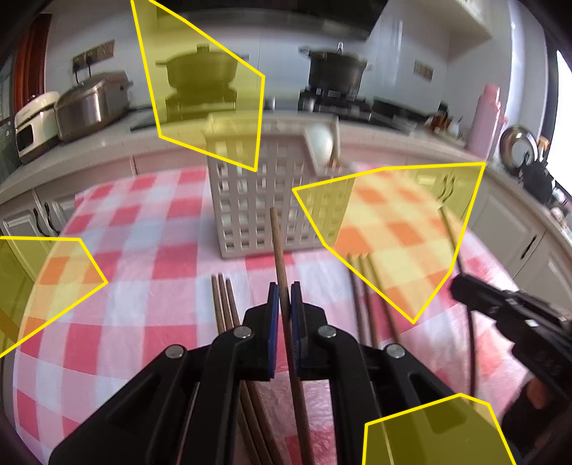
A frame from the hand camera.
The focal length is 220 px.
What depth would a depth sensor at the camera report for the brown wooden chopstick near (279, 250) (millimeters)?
150 millimetres
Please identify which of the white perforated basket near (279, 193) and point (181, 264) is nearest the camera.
the white perforated basket near (279, 193)
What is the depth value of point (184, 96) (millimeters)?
495 millimetres
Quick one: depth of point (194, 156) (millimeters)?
418 millimetres
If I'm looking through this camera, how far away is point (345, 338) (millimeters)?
76 millimetres
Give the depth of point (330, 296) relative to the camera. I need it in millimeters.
223 millimetres
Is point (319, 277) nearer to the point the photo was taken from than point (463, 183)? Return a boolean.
true
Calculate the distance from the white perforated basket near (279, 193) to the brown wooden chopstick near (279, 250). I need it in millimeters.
75 millimetres
